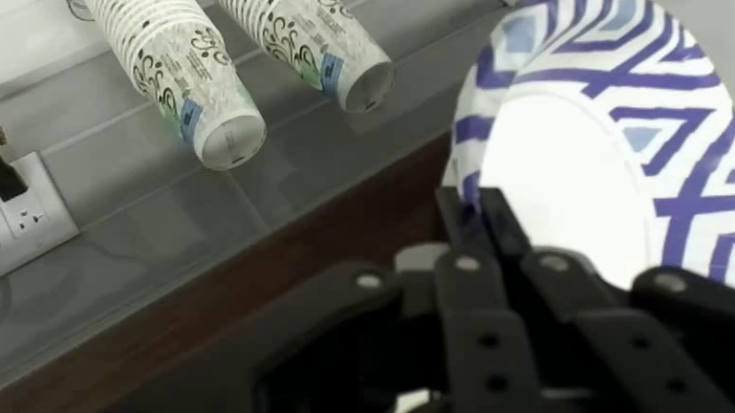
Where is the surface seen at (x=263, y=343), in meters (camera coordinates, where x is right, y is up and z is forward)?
(-0.015, -0.020, 0.104)

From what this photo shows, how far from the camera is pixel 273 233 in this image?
0.26 metres

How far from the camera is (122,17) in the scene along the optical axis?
0.60m

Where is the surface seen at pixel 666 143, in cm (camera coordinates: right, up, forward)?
(9.4, 2.0, 22.5)

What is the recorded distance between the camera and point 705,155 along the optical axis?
22.2cm

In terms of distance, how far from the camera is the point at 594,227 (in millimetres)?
229

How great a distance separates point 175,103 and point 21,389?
14.46 inches

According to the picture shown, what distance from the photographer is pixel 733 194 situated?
22.1cm

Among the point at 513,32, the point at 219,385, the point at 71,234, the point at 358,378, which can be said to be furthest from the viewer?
the point at 71,234

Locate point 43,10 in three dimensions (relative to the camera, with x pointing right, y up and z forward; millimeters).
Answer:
(-382, 232, 798)

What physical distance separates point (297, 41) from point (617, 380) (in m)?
0.56

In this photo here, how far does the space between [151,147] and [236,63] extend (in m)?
0.14

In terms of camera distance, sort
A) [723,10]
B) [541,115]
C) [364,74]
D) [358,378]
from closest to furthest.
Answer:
1. [358,378]
2. [541,115]
3. [723,10]
4. [364,74]

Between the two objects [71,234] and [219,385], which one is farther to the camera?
[71,234]

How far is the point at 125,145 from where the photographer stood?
70.2 centimetres

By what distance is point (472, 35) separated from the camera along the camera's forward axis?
0.79 m

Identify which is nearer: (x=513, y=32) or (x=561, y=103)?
(x=513, y=32)

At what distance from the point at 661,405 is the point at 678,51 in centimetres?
15.2

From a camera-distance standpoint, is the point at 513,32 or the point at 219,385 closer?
the point at 219,385

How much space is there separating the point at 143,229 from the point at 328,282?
56.4 centimetres

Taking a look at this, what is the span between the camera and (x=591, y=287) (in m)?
0.12

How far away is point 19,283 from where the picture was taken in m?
0.61

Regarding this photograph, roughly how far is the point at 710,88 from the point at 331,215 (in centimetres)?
13.3
